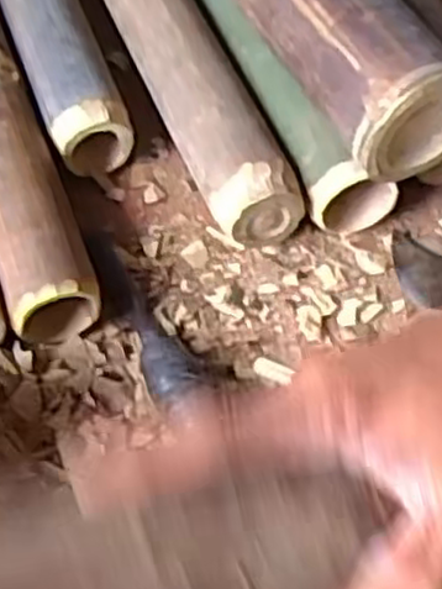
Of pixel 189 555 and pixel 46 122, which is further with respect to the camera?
pixel 46 122

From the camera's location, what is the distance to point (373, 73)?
1.689 ft

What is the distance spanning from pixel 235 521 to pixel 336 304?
1.116ft

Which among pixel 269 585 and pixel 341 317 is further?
pixel 341 317

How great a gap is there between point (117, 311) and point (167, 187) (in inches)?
4.37

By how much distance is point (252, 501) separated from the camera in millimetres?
268

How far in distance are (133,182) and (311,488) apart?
0.404 m

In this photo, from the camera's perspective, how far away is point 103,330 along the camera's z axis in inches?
22.51

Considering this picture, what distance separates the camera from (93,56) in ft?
2.155

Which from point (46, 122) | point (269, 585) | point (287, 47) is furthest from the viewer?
point (46, 122)

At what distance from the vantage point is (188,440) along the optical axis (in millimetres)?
264

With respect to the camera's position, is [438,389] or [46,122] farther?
[46,122]

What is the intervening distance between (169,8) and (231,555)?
19.75 inches

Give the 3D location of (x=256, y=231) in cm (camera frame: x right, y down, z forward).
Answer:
(2.2, -4.0, 58.7)

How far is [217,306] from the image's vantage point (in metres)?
0.586

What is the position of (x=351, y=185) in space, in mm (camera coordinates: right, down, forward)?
(82, -68, 579)

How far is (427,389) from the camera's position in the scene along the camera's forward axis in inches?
10.80

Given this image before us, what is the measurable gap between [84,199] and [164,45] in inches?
4.85

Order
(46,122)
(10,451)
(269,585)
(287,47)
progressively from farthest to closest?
(46,122)
(287,47)
(10,451)
(269,585)

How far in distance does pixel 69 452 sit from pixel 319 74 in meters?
0.272

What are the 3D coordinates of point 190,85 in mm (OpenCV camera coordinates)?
(-21, -139, 612)

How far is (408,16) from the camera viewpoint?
533mm

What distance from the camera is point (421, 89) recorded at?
50.3 centimetres
